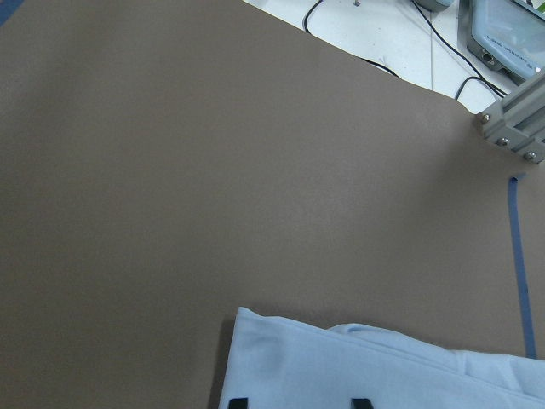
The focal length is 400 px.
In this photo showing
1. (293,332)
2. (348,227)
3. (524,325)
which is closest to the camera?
(293,332)

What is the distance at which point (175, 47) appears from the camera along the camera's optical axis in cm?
27.5

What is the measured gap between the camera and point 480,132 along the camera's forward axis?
0.361 metres

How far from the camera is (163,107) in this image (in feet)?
0.822

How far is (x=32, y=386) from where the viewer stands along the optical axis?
167mm

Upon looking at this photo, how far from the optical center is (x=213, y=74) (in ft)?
0.910

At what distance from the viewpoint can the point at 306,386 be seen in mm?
209

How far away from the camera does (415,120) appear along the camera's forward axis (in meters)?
0.339

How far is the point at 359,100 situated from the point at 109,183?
0.206m

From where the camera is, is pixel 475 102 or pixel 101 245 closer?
pixel 101 245

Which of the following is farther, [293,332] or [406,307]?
[406,307]

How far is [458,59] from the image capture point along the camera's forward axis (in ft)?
2.011

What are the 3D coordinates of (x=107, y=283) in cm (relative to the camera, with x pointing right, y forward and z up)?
(-8.1, 19.5, -3.8)

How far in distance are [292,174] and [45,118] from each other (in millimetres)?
150

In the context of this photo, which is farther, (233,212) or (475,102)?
(475,102)

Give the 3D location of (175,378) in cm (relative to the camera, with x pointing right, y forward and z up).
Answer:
(-4.6, 18.8, -8.2)

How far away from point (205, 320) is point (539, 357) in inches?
9.45

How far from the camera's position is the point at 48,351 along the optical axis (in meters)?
0.174

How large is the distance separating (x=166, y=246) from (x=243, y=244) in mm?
44

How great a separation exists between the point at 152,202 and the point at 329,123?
14.8 cm

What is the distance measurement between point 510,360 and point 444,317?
56 mm

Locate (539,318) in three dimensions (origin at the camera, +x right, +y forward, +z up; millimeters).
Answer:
(200, 295, -83)

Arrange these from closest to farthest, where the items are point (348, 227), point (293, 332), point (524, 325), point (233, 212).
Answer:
1. point (293, 332)
2. point (233, 212)
3. point (348, 227)
4. point (524, 325)
